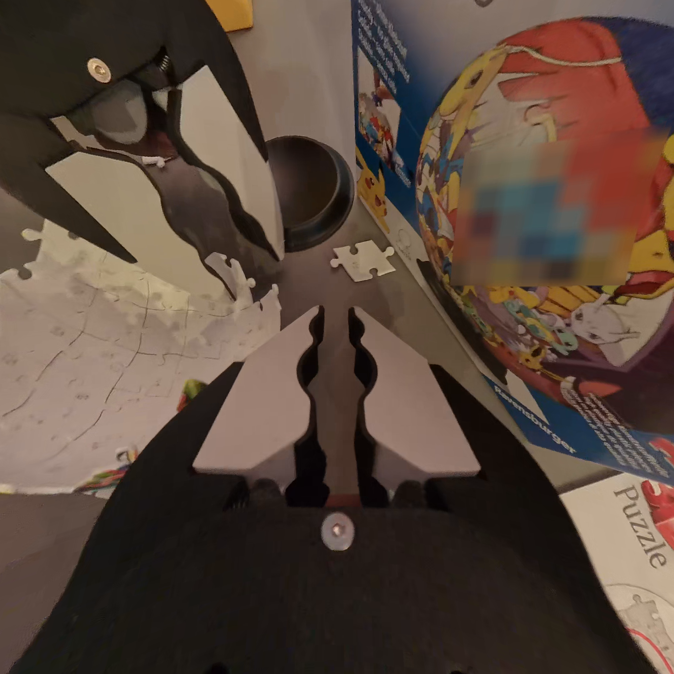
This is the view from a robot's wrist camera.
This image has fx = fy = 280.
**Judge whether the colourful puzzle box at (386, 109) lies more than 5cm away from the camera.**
Yes

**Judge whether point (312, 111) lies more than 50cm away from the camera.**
No

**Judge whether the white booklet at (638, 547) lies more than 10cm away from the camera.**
Yes

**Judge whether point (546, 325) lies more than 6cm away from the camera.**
Yes

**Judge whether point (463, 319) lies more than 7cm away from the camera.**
Yes

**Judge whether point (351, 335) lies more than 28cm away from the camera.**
No

